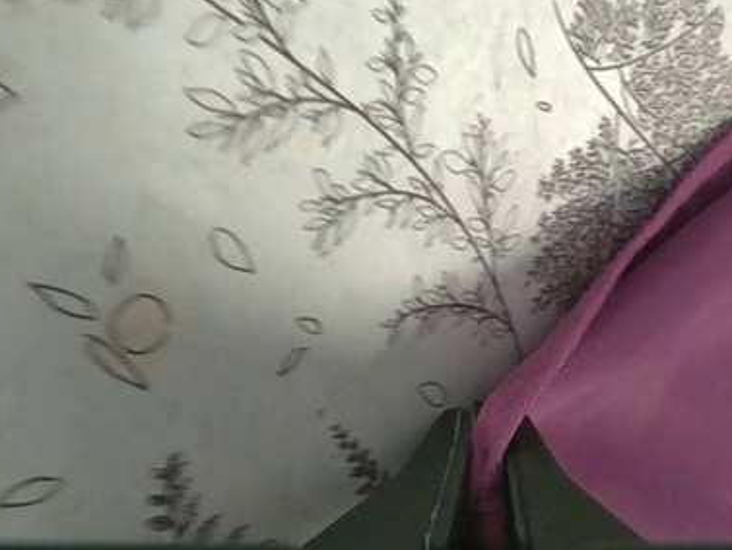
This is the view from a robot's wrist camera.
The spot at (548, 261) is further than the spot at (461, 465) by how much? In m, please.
0.049 m behind.
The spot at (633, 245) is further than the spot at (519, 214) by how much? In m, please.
0.027 m behind.
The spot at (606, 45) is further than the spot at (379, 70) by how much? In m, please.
0.037 m behind.
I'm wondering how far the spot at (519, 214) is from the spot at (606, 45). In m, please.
I'd say 0.037 m.
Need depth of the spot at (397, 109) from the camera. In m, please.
Roughly 0.120 m from the viewpoint.
